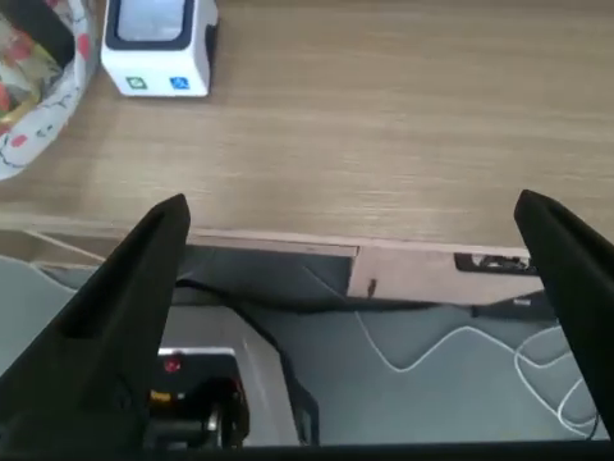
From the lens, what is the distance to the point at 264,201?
399 millimetres

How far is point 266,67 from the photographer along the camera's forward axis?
440 millimetres

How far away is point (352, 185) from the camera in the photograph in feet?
1.308

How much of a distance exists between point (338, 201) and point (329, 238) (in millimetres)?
36

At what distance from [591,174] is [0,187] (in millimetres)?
573

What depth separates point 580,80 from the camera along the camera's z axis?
1.369 ft

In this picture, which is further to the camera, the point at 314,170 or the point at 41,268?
the point at 41,268

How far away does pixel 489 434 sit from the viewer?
0.978 metres

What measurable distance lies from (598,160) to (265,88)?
33.4 centimetres

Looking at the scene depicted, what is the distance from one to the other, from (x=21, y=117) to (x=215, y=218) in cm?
20.3

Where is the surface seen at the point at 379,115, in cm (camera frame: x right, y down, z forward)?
(7.3, -11.5, 41.8)

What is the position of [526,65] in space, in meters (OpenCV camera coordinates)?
(0.227, -0.170, 0.425)

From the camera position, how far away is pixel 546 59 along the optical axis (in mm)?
426

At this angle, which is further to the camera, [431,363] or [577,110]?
[431,363]

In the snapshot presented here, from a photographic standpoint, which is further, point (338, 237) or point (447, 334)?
point (447, 334)

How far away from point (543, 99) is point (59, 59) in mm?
492

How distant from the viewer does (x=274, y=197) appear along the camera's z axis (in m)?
0.399

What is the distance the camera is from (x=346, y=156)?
407 millimetres

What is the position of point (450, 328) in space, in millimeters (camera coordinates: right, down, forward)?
(367, 249, 1059)

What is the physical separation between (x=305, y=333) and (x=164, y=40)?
0.801 meters

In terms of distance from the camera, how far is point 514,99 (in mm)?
415
